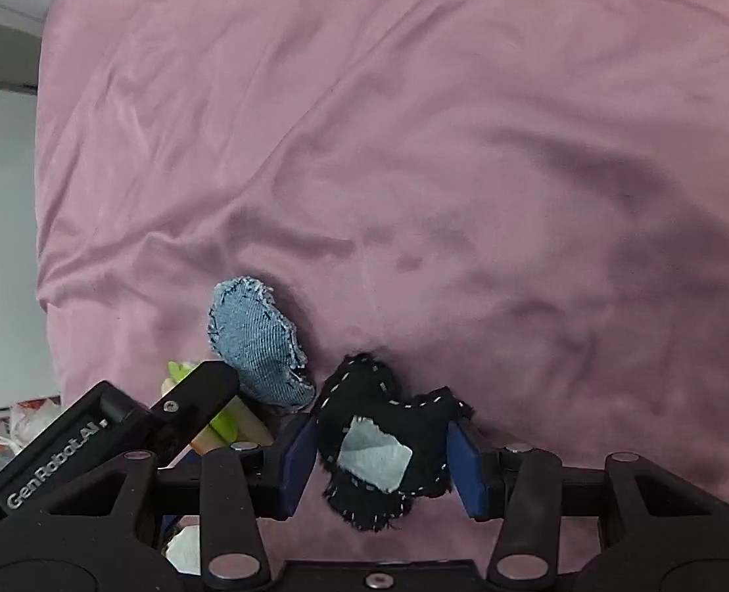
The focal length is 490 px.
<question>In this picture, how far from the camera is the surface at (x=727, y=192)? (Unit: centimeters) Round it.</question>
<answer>10</answer>
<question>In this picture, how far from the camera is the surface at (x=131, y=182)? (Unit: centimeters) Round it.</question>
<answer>26</answer>
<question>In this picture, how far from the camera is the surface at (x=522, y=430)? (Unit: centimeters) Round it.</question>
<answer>14</answer>
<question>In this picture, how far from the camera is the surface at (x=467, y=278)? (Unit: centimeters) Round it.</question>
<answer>15</answer>
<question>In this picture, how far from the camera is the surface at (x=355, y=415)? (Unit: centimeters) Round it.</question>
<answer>14</answer>
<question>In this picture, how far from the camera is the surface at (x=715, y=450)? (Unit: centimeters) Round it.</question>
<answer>10</answer>
